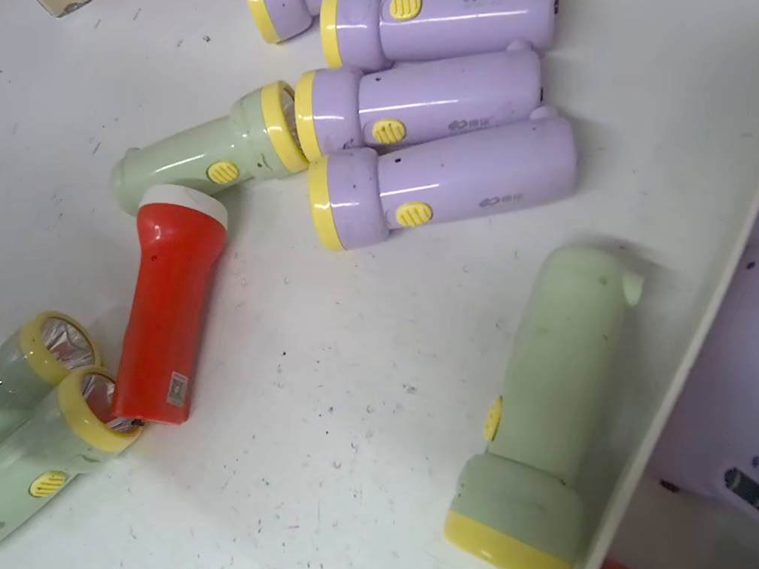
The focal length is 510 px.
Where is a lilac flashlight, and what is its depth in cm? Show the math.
Pixel: (501, 168)
Edges: (312, 209), (575, 146)
Apparent span = sqrt((575 - 312)^2 + (209 - 146)^2) = 270 px
Real span: about 11.9 cm
Depth = focal length * real span / apparent span = 510 * 11.9 / 270 = 22.5 cm
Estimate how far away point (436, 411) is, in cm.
23.5
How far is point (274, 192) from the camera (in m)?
0.30
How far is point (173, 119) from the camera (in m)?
0.35
